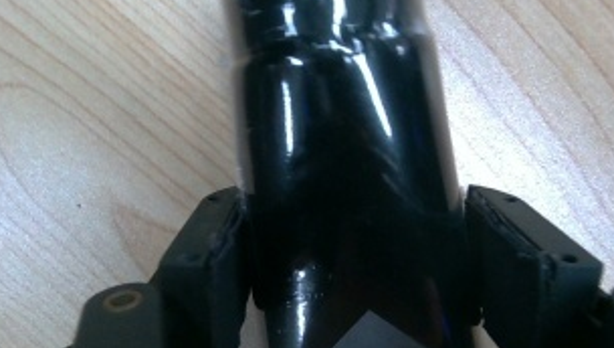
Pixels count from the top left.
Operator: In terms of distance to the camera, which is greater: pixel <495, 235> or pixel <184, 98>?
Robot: pixel <184, 98>
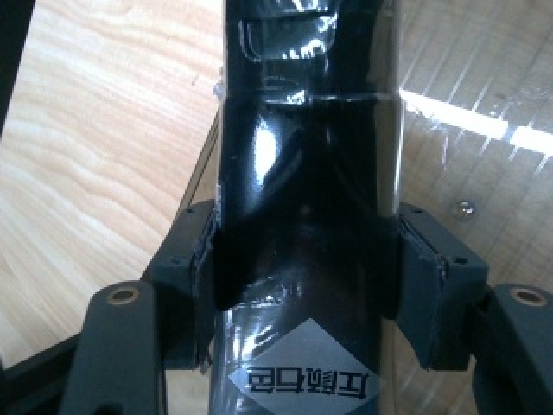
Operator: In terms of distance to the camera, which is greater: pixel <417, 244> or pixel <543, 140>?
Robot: pixel <543, 140>
